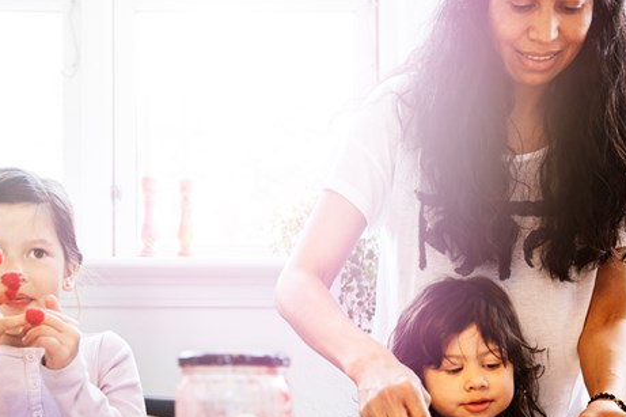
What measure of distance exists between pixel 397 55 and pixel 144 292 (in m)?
0.92

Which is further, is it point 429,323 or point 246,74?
point 246,74

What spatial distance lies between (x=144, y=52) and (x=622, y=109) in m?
1.47

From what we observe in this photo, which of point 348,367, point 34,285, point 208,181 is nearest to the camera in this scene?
point 348,367

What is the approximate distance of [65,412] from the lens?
1661 mm

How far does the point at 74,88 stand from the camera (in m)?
2.80

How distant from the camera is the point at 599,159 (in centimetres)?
175

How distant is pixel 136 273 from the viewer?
8.26 feet

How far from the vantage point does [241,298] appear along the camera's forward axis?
8.40 ft

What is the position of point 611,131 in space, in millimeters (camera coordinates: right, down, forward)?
(489, -127, 1786)

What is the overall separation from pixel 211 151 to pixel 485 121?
124 cm

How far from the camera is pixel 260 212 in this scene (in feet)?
9.40

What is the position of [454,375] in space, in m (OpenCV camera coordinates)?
(0.21, 0.25, 1.58)

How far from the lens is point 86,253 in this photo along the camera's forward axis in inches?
108

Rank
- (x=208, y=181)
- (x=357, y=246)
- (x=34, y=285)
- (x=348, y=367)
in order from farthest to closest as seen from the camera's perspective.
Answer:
(x=208, y=181)
(x=357, y=246)
(x=34, y=285)
(x=348, y=367)

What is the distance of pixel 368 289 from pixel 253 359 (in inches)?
67.7

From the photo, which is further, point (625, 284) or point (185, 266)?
point (185, 266)

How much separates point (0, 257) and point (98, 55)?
62.3 inches

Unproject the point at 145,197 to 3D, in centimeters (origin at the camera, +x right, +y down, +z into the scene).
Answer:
(-42, -3, 268)

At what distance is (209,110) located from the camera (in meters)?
2.89

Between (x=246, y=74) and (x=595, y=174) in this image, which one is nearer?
(x=595, y=174)

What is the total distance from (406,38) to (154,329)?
0.97 m

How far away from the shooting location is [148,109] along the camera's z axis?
113 inches
